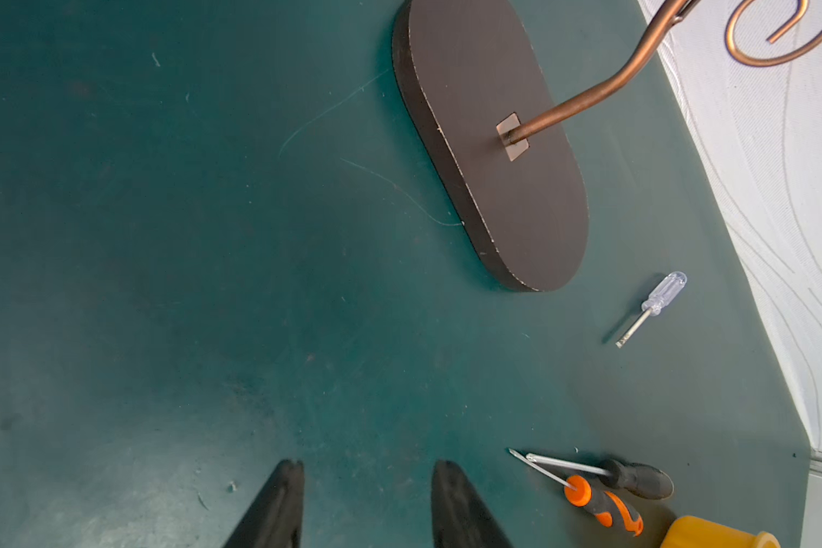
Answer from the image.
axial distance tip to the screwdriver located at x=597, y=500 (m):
0.12
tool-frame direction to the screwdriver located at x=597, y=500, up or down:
down
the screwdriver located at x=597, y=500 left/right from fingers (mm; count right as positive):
175
